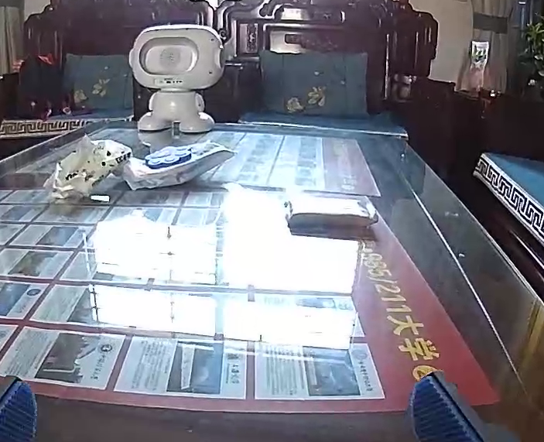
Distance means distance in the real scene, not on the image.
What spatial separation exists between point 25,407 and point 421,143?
75.13 inches

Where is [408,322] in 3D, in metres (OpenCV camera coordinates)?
(0.131, 0.095, 0.435)

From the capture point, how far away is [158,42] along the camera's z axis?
120.3cm

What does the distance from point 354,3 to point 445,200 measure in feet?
5.695

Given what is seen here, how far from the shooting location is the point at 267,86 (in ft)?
7.346

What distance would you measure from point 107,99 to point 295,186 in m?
1.734

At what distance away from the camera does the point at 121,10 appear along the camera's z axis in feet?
7.433

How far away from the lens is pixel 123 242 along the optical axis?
1.870 feet

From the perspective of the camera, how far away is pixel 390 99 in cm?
228.1

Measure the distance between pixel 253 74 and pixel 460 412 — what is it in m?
2.276

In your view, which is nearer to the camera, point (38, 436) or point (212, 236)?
point (38, 436)

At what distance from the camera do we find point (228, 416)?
12.06 inches

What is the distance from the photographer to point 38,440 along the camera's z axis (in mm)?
261

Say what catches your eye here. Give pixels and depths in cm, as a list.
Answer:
- flat pale packet [331,212]: 65.1 cm

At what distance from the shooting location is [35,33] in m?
2.306

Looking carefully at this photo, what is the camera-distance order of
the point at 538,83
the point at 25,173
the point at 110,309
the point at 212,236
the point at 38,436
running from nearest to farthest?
the point at 38,436
the point at 110,309
the point at 212,236
the point at 25,173
the point at 538,83

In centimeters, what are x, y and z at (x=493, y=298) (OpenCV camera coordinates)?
(24.9, 8.2, 48.5)
